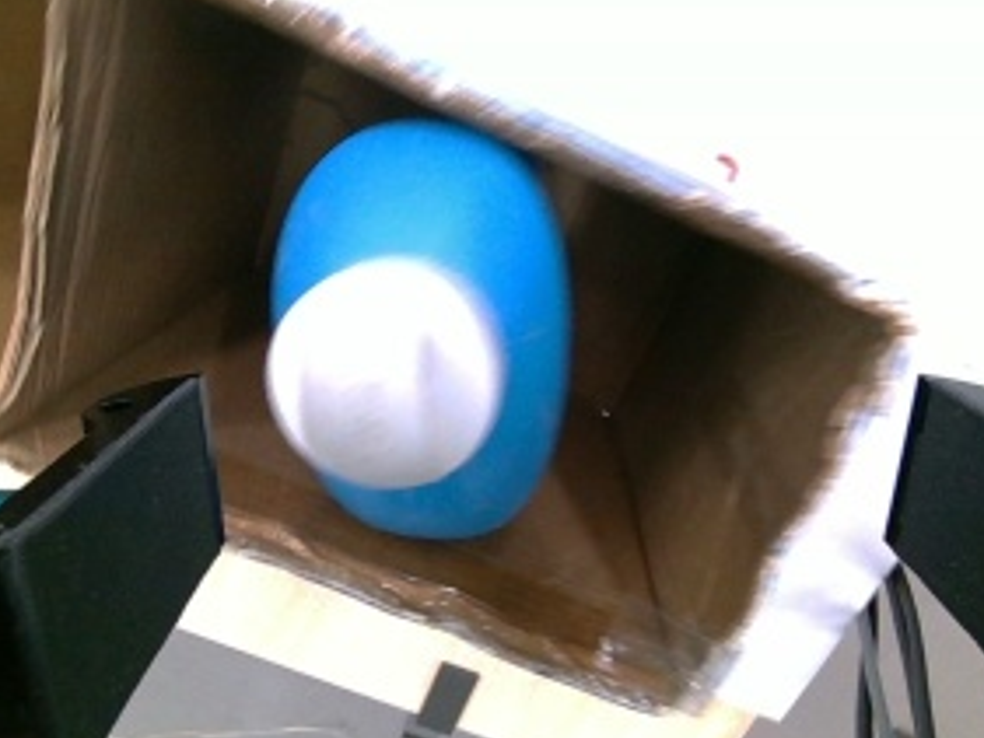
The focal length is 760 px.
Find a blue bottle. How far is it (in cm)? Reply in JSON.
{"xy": [418, 362], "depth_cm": 9.9}
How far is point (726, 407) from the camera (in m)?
0.200
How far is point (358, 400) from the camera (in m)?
0.100
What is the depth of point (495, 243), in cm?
12.1
